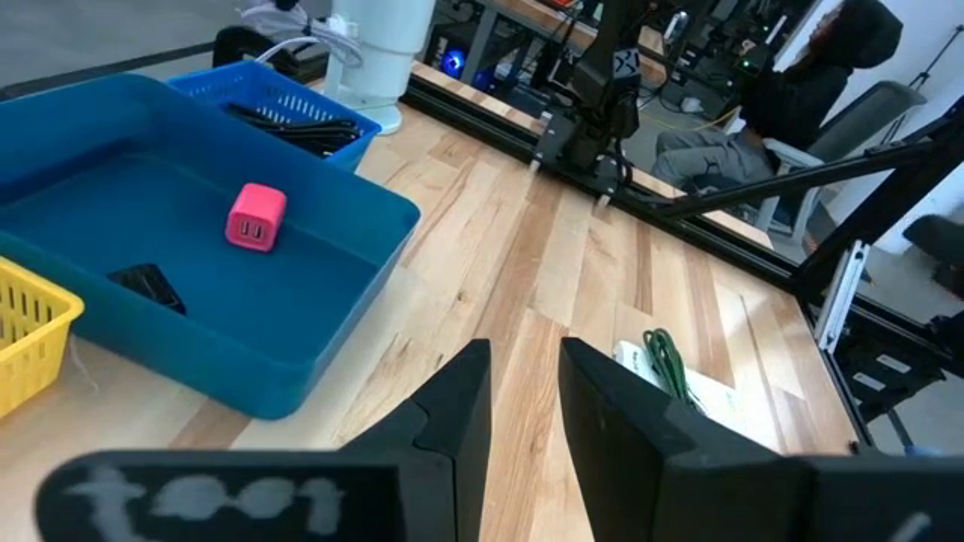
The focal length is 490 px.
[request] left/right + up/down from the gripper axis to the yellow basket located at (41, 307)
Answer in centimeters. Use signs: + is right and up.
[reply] [-22.7, -4.0]
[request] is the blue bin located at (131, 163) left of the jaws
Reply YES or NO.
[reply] YES
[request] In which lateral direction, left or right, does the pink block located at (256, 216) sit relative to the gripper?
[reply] left
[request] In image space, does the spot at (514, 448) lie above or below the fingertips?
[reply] below
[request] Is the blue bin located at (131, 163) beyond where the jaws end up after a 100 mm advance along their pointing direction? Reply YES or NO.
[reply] YES
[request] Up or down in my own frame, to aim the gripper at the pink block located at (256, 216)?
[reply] down
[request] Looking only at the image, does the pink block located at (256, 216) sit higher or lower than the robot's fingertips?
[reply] higher
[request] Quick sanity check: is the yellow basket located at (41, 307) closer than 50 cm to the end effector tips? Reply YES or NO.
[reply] YES
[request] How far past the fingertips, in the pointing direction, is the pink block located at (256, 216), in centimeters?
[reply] 24.9
